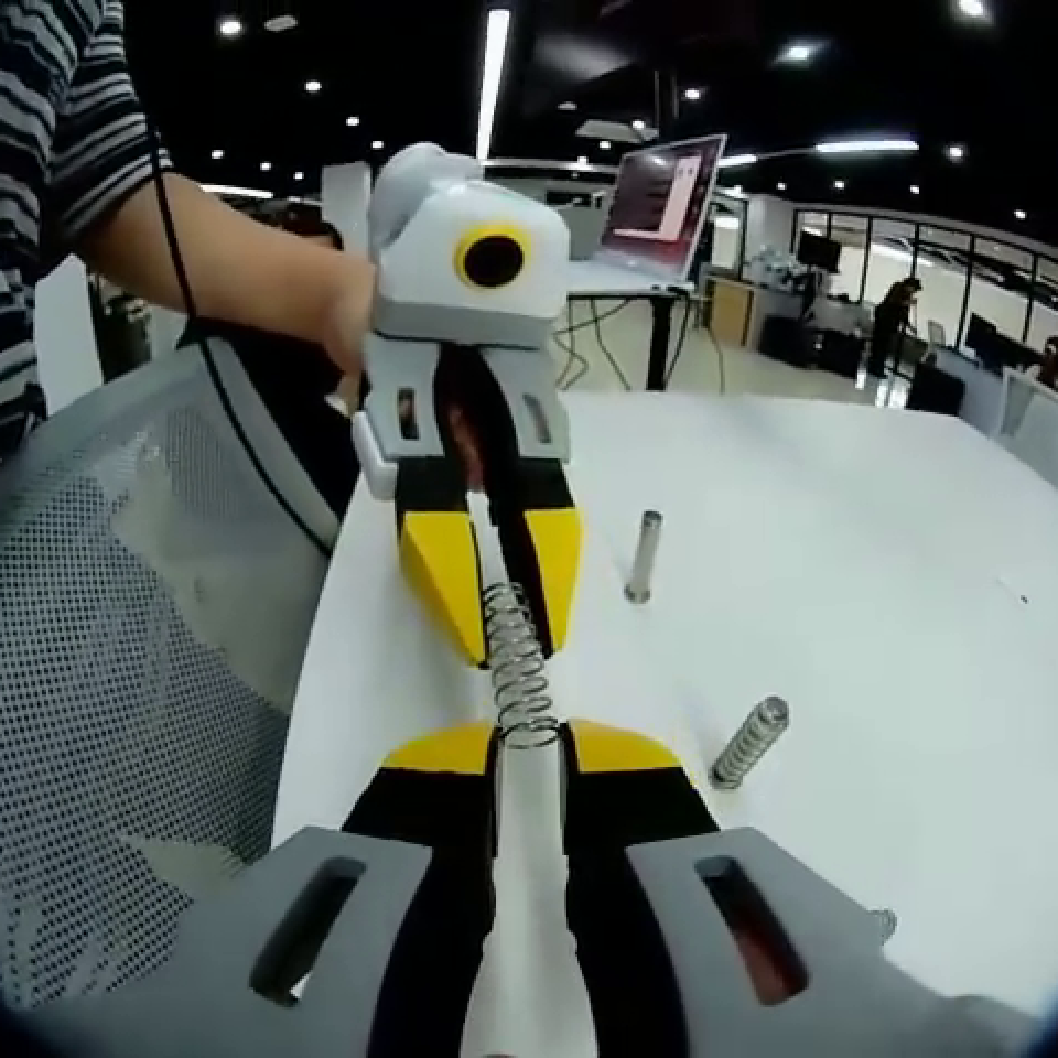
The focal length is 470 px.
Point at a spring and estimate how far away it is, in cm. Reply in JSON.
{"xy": [527, 726], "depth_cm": 12.6}
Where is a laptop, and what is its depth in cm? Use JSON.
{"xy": [660, 203], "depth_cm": 59.5}
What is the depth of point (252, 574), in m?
0.255
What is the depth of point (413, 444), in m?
0.156
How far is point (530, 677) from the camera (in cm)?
13.1
